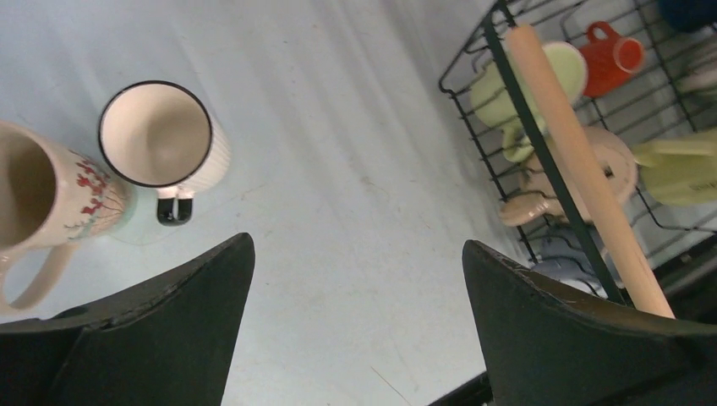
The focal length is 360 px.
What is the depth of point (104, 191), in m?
0.303
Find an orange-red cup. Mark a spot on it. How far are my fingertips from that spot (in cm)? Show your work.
Where the fingertips would meet: pixel (356, 247), depth ≈ 14.9 cm
Orange-red cup: pixel (613, 54), depth ≈ 39.2 cm
Ahead = object depth - fingertip depth = 39.2 - 14.9 = 24.3 cm
Right of the fingertips ≈ 27.7 cm
Down from the fingertips ≈ -18.1 cm
Straight-line distance = √(ahead² + right² + down²) = √(24.3² + 27.7² + (-18.1)²) = 41.1 cm
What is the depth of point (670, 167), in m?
0.411
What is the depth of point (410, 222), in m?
0.425
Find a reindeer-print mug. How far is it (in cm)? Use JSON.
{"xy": [66, 200], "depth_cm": 25.2}
